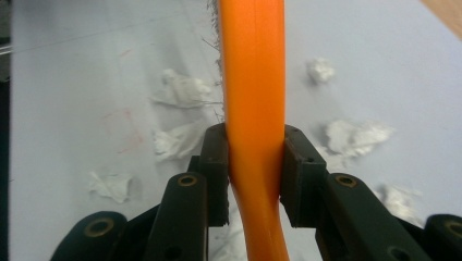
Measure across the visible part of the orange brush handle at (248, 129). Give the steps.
Real span: about 2.1 cm
Endpoints: (226, 130), (283, 129)
Span in the image = sqrt((283 - 226)^2 + (130 - 129)^2) = 57 px
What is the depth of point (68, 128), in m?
0.23
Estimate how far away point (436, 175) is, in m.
0.22
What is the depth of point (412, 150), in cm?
22.6
